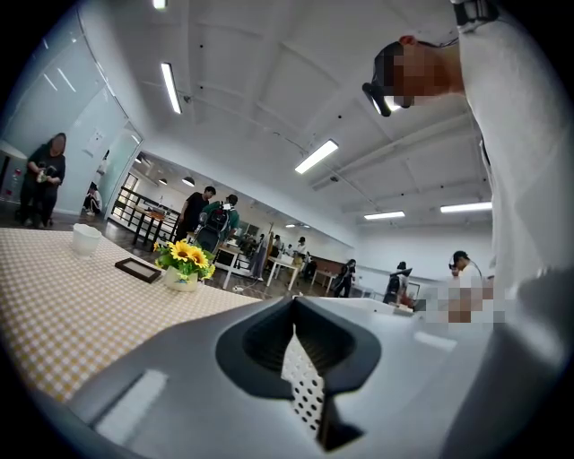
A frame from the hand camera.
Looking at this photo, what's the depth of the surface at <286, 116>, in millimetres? Approx. 2419 millimetres
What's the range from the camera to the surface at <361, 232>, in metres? Approx. 5.141 metres
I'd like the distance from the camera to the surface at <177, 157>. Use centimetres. Approx. 267.3 centimetres
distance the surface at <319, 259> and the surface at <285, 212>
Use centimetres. Approx. 297.6 centimetres
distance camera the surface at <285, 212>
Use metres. Approx. 3.954 metres
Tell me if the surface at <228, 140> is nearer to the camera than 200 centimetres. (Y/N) N
